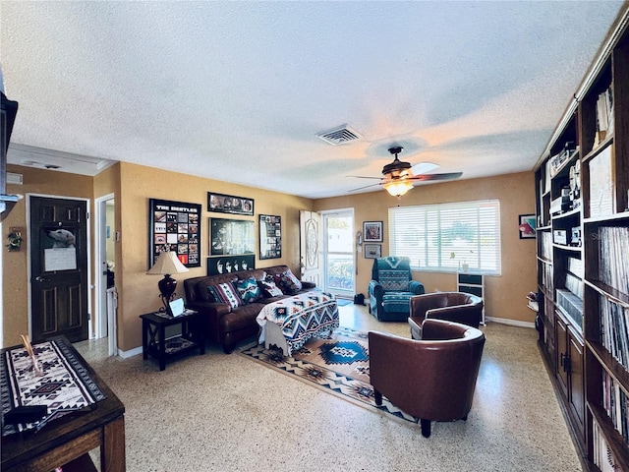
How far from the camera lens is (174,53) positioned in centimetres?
150

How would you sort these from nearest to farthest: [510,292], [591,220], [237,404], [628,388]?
1. [628,388]
2. [591,220]
3. [237,404]
4. [510,292]

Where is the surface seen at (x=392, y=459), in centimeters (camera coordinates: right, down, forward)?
(52, 149, 185)

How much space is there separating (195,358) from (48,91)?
2969 millimetres

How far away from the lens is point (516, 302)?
4.41m

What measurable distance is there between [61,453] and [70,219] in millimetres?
4104

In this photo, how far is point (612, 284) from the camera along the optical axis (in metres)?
1.53

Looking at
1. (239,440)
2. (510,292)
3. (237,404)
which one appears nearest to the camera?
(239,440)

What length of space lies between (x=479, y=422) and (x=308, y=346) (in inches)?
82.4

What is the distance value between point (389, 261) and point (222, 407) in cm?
381

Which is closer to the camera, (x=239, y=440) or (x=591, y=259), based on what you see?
(x=591, y=259)

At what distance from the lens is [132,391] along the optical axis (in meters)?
2.71

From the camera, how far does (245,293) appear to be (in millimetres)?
4250

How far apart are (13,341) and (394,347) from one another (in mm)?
4707

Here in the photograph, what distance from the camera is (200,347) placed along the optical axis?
3559 millimetres

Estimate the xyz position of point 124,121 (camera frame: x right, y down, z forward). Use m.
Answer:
(-1.60, -0.96, 2.33)

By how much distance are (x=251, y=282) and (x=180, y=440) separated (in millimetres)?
2515

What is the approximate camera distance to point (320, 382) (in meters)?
2.83

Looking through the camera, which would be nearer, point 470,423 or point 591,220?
point 591,220

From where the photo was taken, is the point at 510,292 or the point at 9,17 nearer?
the point at 9,17

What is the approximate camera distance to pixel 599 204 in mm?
1590

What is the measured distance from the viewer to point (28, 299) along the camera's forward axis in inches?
144

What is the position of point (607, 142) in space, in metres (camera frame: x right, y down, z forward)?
(1.56, -0.50, 1.47)
